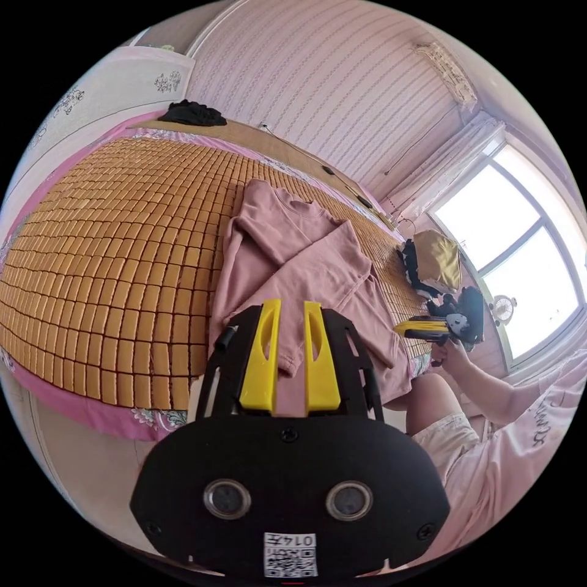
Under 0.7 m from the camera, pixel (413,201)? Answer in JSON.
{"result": false}

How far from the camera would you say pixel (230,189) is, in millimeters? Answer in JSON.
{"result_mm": 439}

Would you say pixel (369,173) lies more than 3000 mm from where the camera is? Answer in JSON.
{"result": false}

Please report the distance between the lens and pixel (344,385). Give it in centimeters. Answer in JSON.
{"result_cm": 6.7}

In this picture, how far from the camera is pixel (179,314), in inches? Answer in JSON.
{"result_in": 8.9}

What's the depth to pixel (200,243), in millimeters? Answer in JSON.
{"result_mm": 302}

